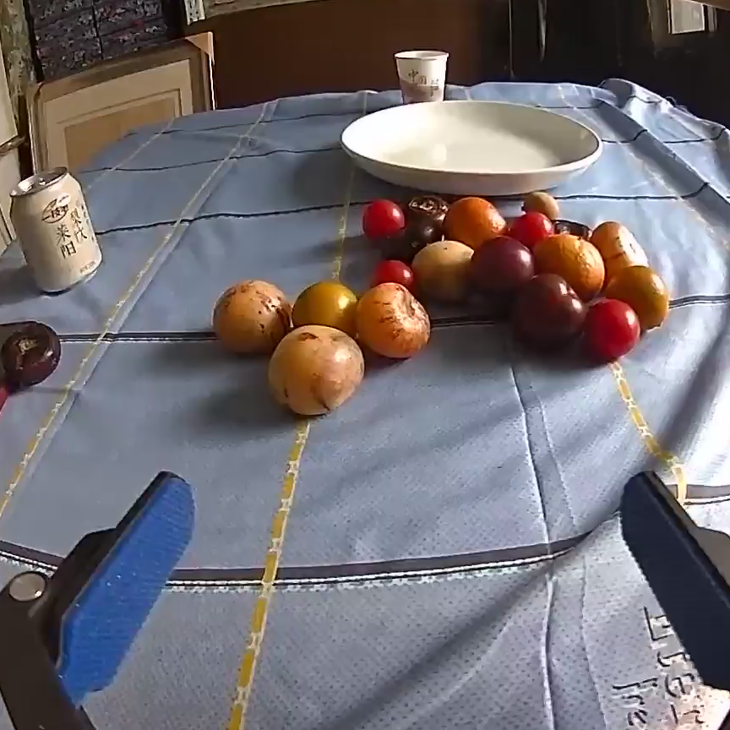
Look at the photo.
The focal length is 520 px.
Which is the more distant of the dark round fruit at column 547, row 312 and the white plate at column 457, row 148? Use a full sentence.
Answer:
Comparing the white plate at column 457, row 148 and the dark round fruit at column 547, row 312, the more distant object is the white plate.
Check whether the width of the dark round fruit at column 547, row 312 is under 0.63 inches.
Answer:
Nope
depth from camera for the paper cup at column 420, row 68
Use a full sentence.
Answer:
The depth at the paper cup at column 420, row 68 is 25 inches.
